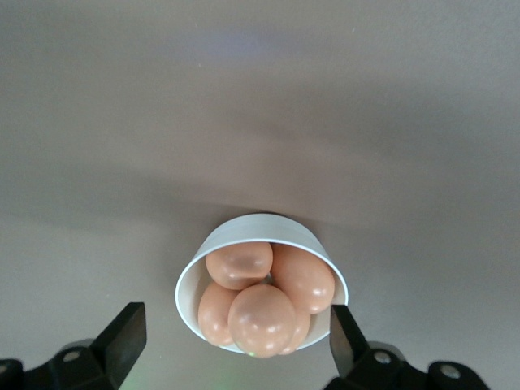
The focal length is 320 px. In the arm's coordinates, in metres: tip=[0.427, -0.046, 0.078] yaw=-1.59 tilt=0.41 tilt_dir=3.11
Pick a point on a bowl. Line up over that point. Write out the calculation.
Bowl: at (243, 231)
Spot straight below the gripper: (244, 262)
Error right in the image ≈ 0.000 m
Error up in the image ≈ 0.015 m
Image right, in the arm's axes = (cos(yaw), sin(yaw)) = (cos(-1.59), sin(-1.59)) = (-0.019, -1.000)
Image up, in the arm's axes = (-sin(yaw), cos(yaw)) = (1.000, -0.019)
Move = error right × image right + error up × image up = 0.000 × (-0.019, -1.000) + 0.015 × (1.000, -0.019) = (0.015, 0.000) m
New position = tip + move = (0.427, -0.046) + (0.015, 0.000) = (0.442, -0.046) m
Distance to move = √(0.015² + 0.000²) = 0.015 m
Lined up before moving (within 0.02 m)? 0.015 < 0.02, so yes
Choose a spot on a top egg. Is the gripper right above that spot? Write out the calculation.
Top egg: at (262, 318)
Spot straight below the gripper: (244, 262)
Error right in the image ≈ 0.010 m
Error up in the image ≈ -0.020 m
Image right, in the arm's axes = (cos(yaw), sin(yaw)) = (cos(-1.59), sin(-1.59)) = (-0.019, -1.000)
Image up, in the arm's axes = (-sin(yaw), cos(yaw)) = (1.000, -0.019)
Move = error right × image right + error up × image up = 0.010 × (-0.019, -1.000) + (-0.020) × (1.000, -0.019) = (-0.020, -0.010) m
New position = tip + move = (0.427, -0.046) + (-0.020, -0.010) = (0.407, -0.056) m
Distance to move = √((-0.020)² + (-0.010)²) = 0.022 m
Lined up (within 0.02 m)? 0.022 ≥ 0.02, so no
